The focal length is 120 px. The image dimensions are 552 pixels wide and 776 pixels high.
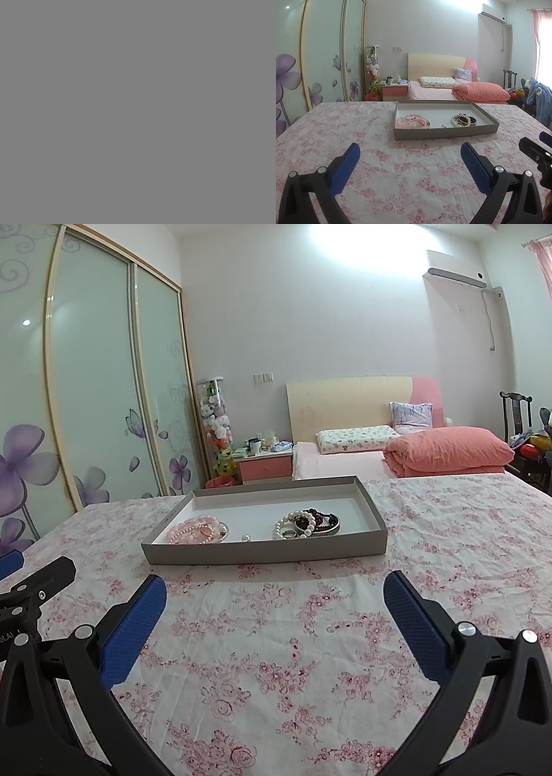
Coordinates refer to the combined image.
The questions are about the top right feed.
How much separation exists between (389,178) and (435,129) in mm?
165

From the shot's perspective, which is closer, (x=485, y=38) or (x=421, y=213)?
(x=421, y=213)

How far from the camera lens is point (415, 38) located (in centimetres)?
209.3

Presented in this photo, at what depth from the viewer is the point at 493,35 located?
2.097 m

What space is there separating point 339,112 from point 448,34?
2.527 m

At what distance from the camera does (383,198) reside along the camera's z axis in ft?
0.530

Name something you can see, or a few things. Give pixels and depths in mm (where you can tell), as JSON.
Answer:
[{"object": "pink floral cloth", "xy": [371, 131], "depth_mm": 340}, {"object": "pink quilt", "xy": [481, 93], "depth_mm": 1280}, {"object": "white pearl bracelet", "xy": [458, 119]}, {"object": "nightstand", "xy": [394, 92], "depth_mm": 2145}, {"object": "grey shallow tray", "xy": [446, 134], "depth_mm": 317}]

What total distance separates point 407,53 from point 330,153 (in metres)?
2.337

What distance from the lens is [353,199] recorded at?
0.149 m

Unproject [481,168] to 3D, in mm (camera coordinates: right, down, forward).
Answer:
(48, 40, 70)

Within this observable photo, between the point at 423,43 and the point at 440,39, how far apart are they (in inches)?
14.43

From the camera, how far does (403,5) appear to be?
1767 mm

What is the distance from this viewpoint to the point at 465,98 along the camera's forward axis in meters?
1.408

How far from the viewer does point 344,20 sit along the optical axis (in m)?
1.091

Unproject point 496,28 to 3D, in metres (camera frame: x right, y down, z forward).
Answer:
(2.101, -2.087, 2.011)

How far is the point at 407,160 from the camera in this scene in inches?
9.84

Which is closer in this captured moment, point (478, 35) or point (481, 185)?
point (481, 185)

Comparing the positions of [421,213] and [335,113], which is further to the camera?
[335,113]
